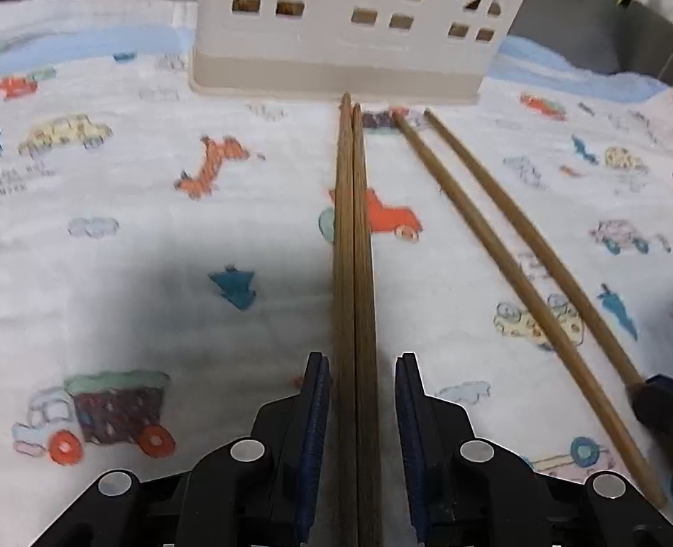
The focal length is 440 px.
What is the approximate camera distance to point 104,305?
0.441ft

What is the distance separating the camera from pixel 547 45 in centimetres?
39.0

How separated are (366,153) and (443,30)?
0.299ft

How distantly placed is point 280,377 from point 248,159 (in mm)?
103

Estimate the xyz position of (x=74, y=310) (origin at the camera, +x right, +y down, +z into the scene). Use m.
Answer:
(-0.090, 0.013, 0.130)

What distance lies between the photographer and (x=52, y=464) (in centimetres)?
10.0

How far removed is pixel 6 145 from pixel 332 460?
0.205 m

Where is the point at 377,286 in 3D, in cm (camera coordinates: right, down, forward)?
(1.5, 0.5, 16.5)

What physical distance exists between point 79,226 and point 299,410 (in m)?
0.117

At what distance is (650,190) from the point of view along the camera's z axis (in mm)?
274

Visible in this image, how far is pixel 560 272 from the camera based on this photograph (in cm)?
18.6

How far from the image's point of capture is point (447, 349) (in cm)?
15.5

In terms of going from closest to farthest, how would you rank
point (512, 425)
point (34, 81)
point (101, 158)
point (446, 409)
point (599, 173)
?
point (446, 409) → point (512, 425) → point (101, 158) → point (34, 81) → point (599, 173)

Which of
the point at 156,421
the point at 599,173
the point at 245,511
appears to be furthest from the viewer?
the point at 599,173

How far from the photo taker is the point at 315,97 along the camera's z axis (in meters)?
0.232

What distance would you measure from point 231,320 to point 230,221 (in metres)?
0.043

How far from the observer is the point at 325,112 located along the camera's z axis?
0.741 ft

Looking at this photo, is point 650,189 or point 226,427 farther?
point 650,189

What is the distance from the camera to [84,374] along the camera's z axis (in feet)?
0.391

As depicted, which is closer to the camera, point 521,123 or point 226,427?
point 226,427

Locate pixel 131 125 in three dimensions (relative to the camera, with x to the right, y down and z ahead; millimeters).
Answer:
(-101, -71, 189)

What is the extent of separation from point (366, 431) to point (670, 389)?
0.128m

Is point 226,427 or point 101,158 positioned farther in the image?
point 101,158
